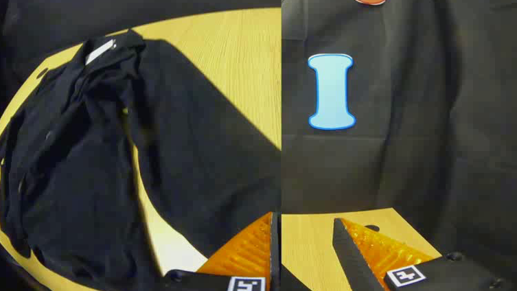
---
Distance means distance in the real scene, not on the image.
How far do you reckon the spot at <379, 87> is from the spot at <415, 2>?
roughly 49.5 cm
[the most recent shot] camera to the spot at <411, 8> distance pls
roughly 58.4 cm
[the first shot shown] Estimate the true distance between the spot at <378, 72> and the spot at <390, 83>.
roughly 6.2 cm
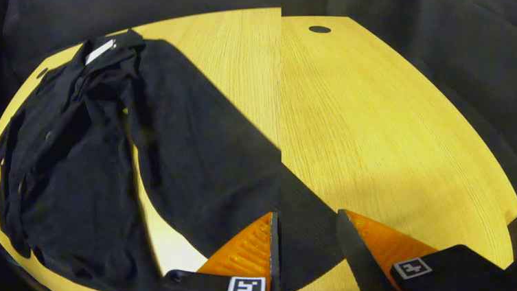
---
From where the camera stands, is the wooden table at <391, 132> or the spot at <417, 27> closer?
the wooden table at <391, 132>
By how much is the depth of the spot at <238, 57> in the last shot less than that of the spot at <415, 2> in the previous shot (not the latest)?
21.5 cm
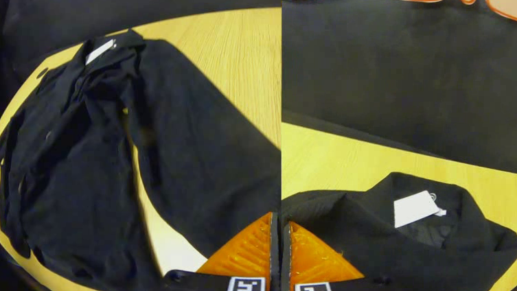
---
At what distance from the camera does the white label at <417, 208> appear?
roughly 25.4 cm
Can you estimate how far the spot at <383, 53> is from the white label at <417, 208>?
roughly 31.4 cm
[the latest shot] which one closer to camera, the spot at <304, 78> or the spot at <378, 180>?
the spot at <378, 180>
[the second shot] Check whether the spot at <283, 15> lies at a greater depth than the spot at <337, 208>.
yes
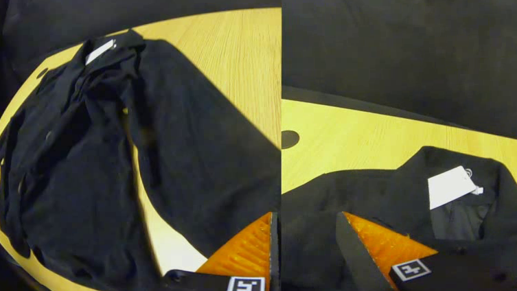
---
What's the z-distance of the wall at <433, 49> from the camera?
roughly 27.5 cm
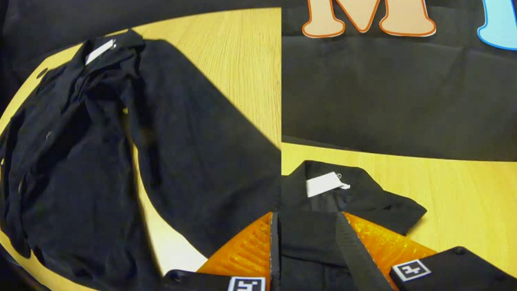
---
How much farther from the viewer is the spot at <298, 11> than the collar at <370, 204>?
roughly 10.9 cm
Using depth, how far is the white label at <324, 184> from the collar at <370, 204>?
roughly 11.4 cm
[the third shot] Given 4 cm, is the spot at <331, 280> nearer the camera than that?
no
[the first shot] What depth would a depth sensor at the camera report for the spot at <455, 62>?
roughly 58.4 cm
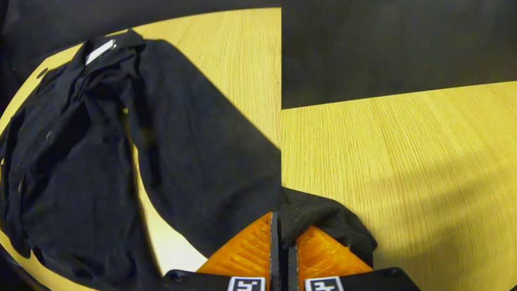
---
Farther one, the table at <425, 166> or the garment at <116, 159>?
the garment
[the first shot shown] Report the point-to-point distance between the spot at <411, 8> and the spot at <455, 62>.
roughly 30.4 cm
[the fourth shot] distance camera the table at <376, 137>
roughly 34.5 cm
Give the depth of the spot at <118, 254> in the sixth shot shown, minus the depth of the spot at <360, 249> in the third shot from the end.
9.3 cm
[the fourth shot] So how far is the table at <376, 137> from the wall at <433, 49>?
roughly 21.6 cm
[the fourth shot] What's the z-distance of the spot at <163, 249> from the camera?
roughly 14.9 cm
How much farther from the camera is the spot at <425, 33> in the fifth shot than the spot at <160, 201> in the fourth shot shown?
20.5 cm
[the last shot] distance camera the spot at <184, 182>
roughly 22.1 cm
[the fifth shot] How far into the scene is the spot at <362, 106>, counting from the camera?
roughly 54.4 cm
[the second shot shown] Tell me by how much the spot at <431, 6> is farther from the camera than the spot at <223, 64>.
roughly 8.5 cm
